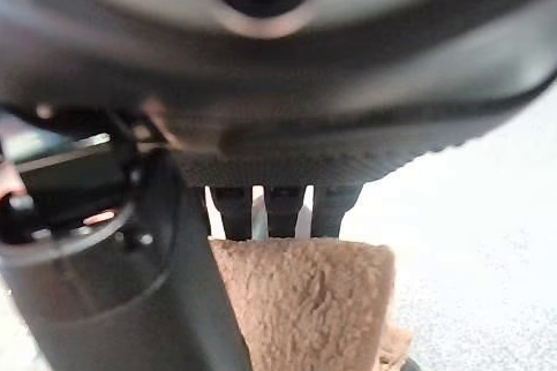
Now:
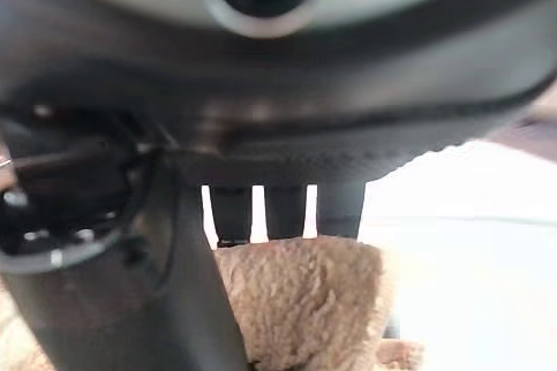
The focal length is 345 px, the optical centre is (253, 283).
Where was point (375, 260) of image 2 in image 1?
moved
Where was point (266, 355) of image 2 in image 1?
moved
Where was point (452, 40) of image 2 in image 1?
on the gripper
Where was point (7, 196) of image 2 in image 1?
on the gripper
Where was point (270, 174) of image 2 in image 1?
on the gripper
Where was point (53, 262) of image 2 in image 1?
moved
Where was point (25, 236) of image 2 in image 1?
on the gripper
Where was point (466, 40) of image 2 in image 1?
on the gripper
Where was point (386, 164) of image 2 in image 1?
on the gripper
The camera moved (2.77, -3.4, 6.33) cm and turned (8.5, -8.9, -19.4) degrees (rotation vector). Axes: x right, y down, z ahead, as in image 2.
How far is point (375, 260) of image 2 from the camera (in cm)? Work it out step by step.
In image 1: it moved, so can't triangulate
Estimated depth ≈ 7.7 cm
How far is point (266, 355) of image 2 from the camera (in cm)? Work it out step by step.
In image 1: it moved, so can't triangulate
Estimated depth ≈ 8.1 cm
